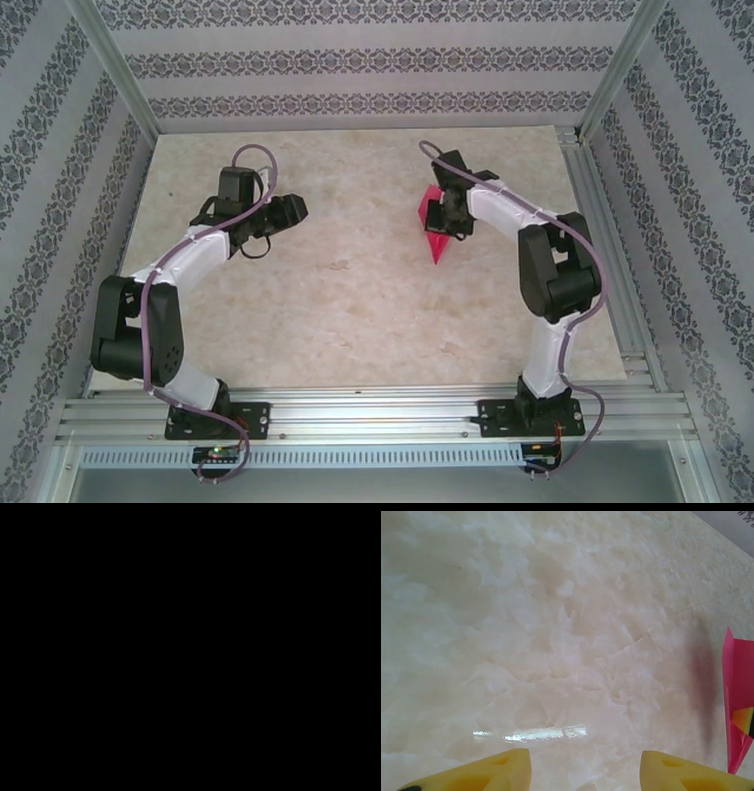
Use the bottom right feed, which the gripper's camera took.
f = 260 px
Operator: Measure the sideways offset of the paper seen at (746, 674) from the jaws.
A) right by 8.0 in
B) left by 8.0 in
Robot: A
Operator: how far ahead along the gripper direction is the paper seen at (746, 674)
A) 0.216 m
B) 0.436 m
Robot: A
